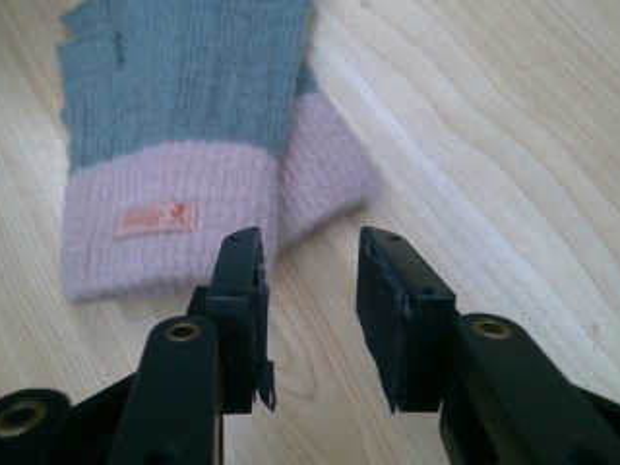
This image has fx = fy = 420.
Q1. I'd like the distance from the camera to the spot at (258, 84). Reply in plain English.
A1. About 17.2 cm from the camera.

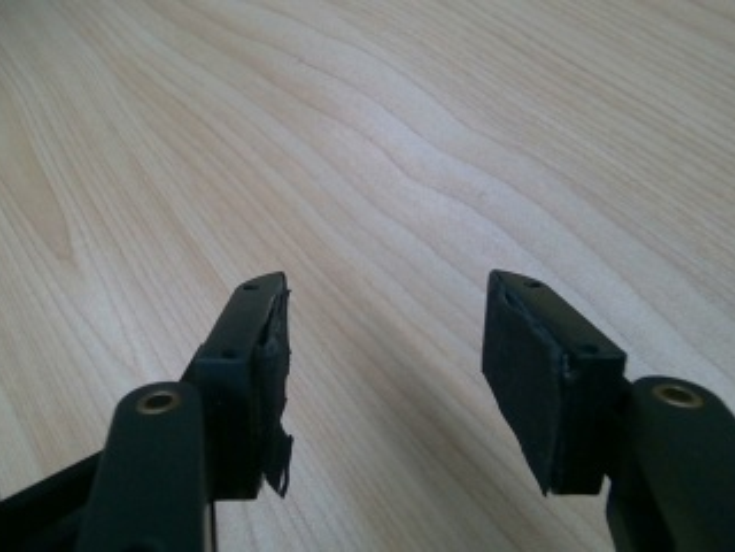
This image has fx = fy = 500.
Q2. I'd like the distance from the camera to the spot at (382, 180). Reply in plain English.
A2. About 16.7 cm from the camera.

